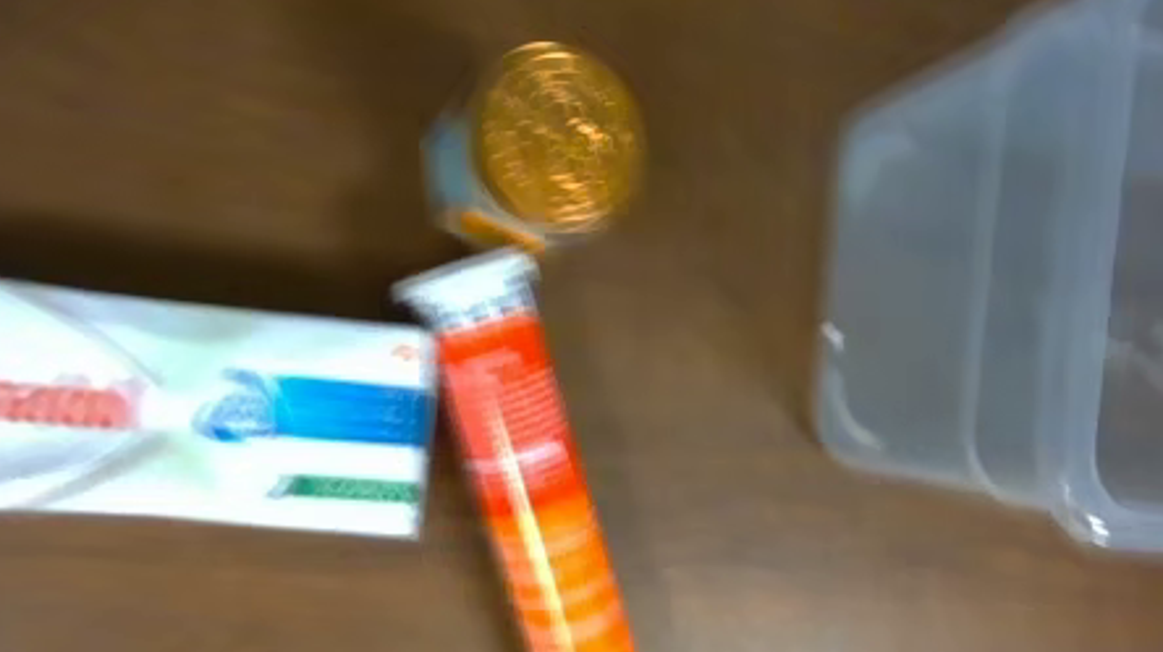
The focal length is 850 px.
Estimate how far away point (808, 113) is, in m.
0.267
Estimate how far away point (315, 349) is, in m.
0.200
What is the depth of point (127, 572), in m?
0.215
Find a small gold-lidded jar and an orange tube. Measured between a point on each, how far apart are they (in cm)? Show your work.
Small gold-lidded jar: pixel (535, 147), depth ~ 19.2 cm
Orange tube: pixel (470, 297), depth ~ 20.8 cm
Gap in the image plane ~ 3.5 cm
Depth gap = 20.8 - 19.2 = 1.6 cm
Straight-line distance = sqrt(gap in the image plane**2 + depth gap**2) = sqrt(3.5**2 + 1.6**2) = 3.8 cm
